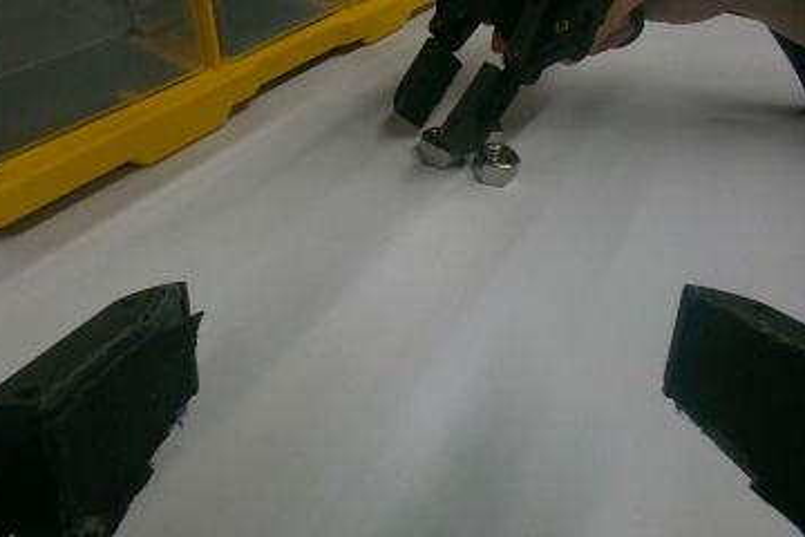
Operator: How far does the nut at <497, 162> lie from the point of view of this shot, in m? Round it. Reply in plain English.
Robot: Roughly 0.24 meters from the viewpoint.
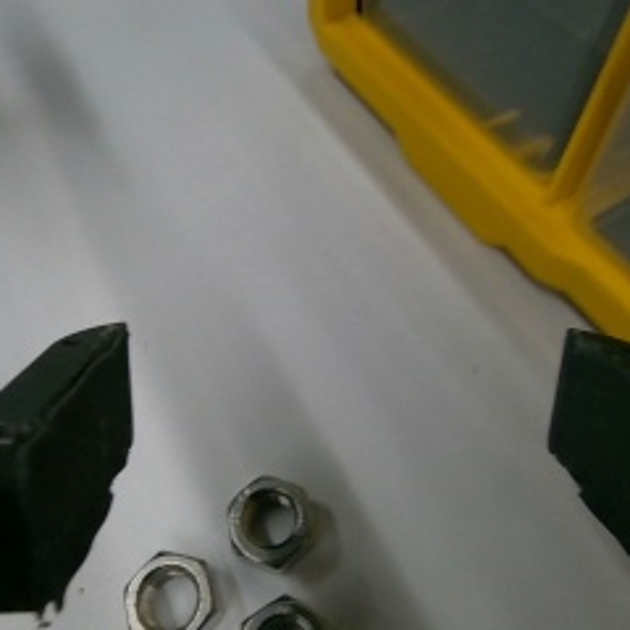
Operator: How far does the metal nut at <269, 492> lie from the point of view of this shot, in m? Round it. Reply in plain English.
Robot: Roughly 0.15 meters from the viewpoint.
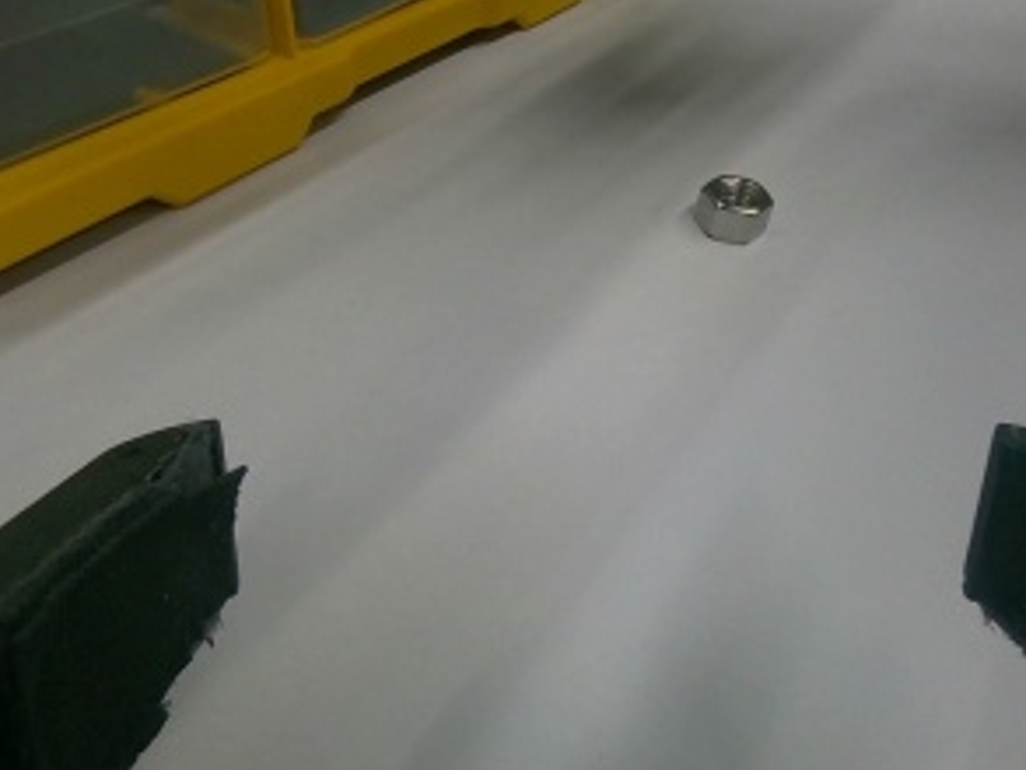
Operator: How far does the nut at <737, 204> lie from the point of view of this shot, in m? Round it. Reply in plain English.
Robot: Roughly 0.24 meters from the viewpoint.
